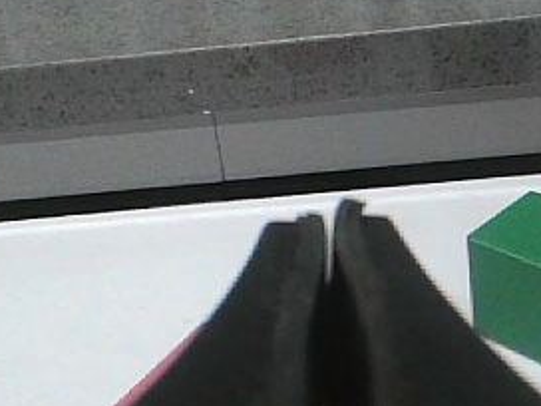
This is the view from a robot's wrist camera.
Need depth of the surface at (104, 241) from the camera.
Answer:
Around 22.1 in.
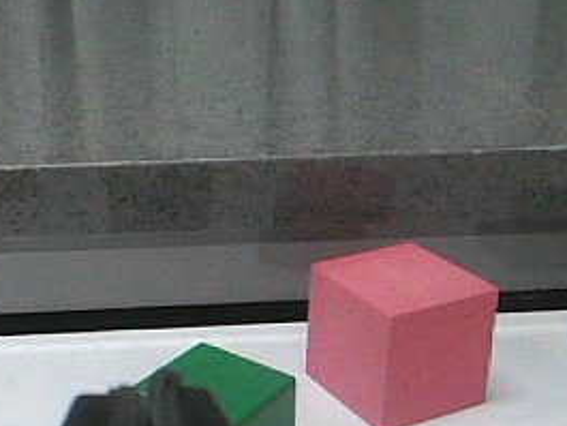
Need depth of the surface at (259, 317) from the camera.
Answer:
Around 23.0 in.
